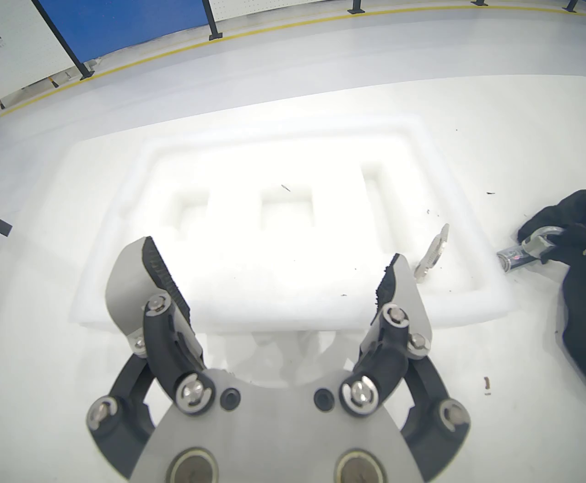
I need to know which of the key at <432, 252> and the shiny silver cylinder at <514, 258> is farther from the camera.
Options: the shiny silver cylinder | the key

the shiny silver cylinder

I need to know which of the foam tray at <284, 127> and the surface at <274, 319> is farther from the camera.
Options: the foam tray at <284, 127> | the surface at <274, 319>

the foam tray at <284, 127>

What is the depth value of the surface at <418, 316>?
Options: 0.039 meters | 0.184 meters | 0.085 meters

0.085 meters

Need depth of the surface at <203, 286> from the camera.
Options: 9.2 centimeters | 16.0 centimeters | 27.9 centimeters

16.0 centimeters

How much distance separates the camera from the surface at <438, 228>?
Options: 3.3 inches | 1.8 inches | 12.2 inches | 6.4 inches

6.4 inches

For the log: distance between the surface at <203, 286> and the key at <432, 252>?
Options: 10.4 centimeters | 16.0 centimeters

16.0 centimeters

